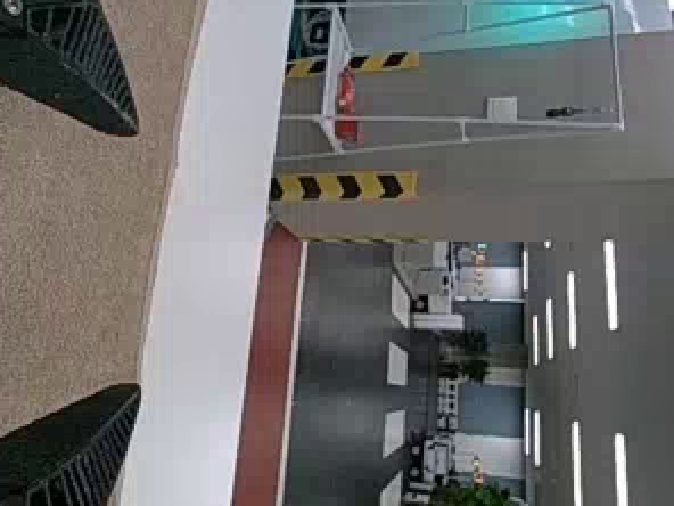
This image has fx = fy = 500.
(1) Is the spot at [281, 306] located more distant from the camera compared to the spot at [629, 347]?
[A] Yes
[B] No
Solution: [B]
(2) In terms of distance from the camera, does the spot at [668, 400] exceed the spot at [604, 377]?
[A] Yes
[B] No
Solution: [B]
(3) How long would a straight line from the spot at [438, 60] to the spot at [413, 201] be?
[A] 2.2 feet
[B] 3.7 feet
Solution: [A]
